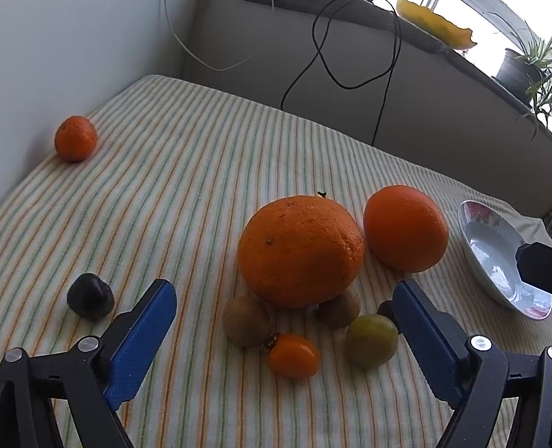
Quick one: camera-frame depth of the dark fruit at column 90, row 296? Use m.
Around 0.12 meters

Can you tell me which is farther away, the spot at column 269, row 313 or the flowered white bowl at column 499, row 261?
The flowered white bowl at column 499, row 261

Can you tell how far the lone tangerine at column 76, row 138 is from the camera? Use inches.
Around 7 inches

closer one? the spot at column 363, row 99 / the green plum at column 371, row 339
The green plum at column 371, row 339

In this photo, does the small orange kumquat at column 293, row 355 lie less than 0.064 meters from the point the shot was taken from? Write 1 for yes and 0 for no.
0

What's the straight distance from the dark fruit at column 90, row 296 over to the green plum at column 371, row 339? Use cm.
Around 15 centimeters

